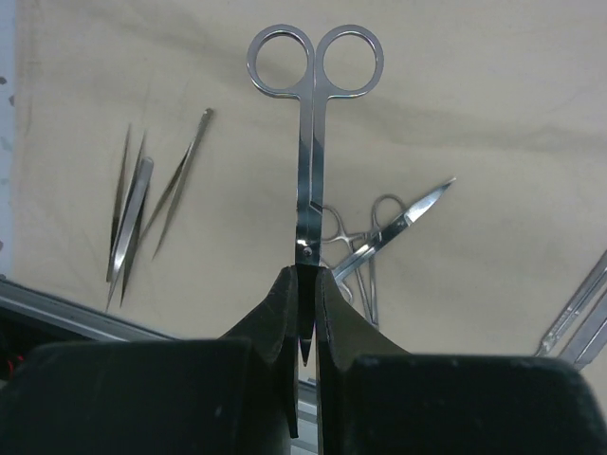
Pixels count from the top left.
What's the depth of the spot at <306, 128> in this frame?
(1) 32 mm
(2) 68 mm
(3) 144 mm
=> (3) 144 mm
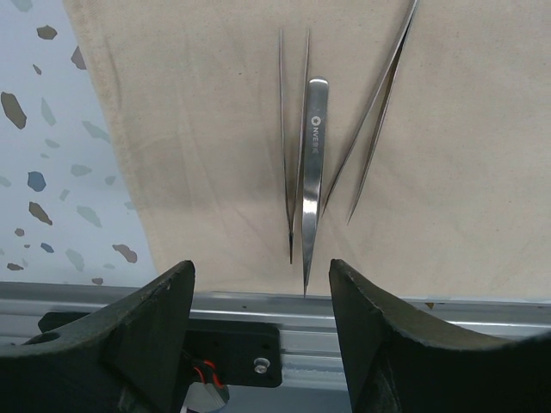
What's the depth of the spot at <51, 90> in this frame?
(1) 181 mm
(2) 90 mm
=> (1) 181 mm
